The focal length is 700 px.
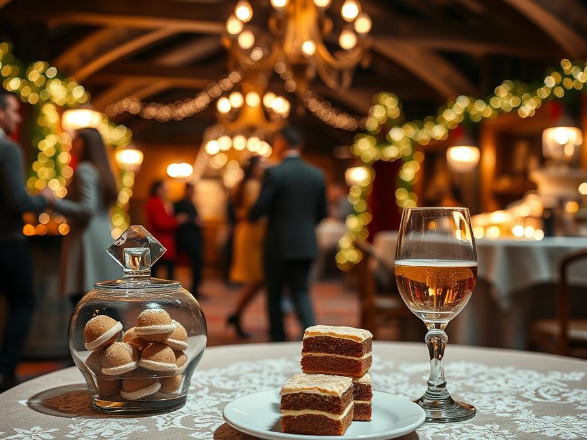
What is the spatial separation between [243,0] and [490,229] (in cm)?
254

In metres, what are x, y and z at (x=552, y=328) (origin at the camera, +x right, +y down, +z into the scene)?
(1.18, 0.49, 3.21)

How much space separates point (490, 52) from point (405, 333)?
594 centimetres

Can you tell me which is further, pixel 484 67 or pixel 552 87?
pixel 484 67

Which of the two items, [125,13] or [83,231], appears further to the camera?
[125,13]

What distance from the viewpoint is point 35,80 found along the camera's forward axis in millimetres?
7392

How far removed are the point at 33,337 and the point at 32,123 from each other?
3.63 metres

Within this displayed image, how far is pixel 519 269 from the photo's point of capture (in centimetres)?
356

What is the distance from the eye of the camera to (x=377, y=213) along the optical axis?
12.5 meters

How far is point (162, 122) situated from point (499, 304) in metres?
13.1

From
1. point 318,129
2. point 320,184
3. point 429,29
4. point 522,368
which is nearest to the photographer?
point 522,368

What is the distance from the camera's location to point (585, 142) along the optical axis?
7.21 metres

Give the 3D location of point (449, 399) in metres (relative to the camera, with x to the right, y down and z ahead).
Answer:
(0.19, 0.21, 0.84)

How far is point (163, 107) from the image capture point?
1320 centimetres

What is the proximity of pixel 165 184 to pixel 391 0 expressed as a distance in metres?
4.94

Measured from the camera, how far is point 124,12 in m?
7.82

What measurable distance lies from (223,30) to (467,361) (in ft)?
25.9

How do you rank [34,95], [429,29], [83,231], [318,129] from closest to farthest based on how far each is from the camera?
[83,231]
[34,95]
[429,29]
[318,129]

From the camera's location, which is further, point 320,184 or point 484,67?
point 484,67

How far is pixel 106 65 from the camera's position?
1085 centimetres

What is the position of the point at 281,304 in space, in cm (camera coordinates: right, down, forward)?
(-8, 55, 455)

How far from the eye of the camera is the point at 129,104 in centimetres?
1281

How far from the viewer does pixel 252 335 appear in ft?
18.9
